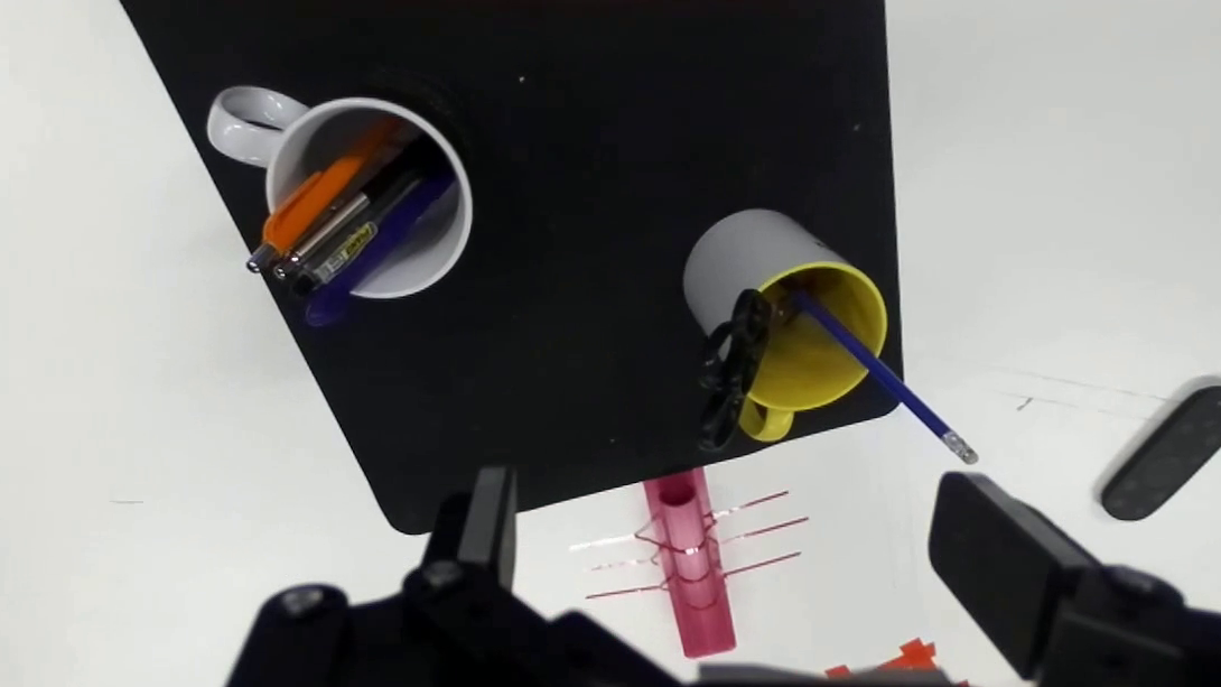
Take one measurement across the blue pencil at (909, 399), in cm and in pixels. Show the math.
True size ≈ 12.5 cm
Edges: (793, 290), (976, 461)
Size in pixels = √((976 − 793)² + (461 − 290)²) = 250 px
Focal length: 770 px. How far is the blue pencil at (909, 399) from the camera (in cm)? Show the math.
Distance from the camera = focal length × true size / size in pixels = 770 × 12.5 / 250 = 38.5 cm
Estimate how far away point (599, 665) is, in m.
0.090
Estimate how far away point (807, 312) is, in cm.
44.6
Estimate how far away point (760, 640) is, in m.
0.632
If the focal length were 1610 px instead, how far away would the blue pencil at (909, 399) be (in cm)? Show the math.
Distance from the camera = focal length × true size / size in pixels = 1610 × 12.5 / 250 = 80.5 cm
